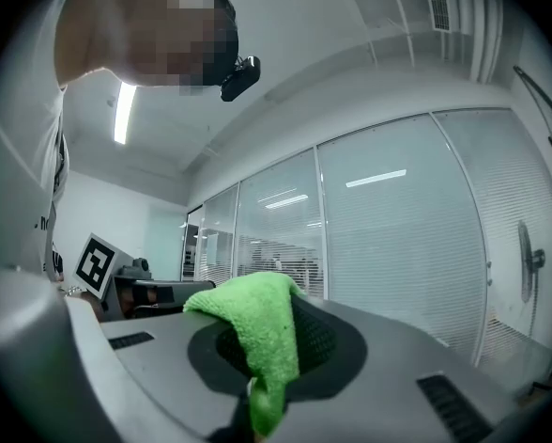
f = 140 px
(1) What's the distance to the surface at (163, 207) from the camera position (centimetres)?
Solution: 264.4 cm
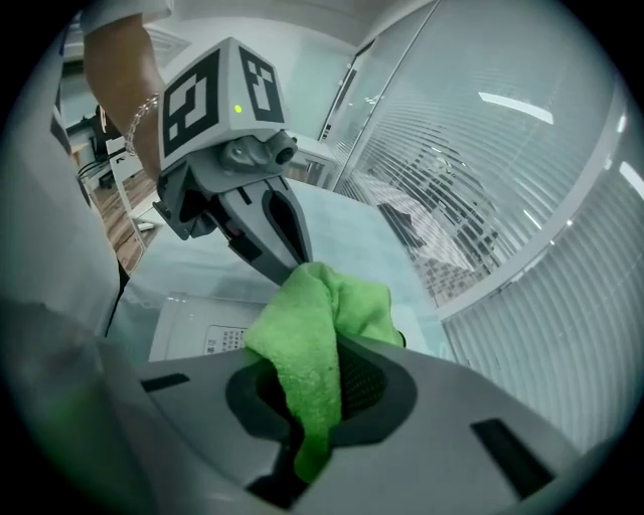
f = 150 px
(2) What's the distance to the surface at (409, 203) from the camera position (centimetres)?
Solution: 49.6 cm
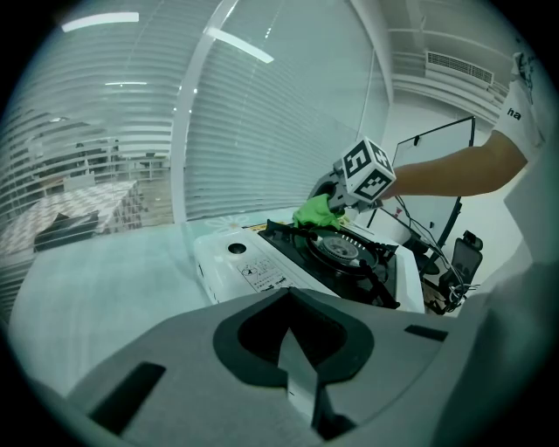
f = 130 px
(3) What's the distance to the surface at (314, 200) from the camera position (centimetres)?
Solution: 28.5 cm
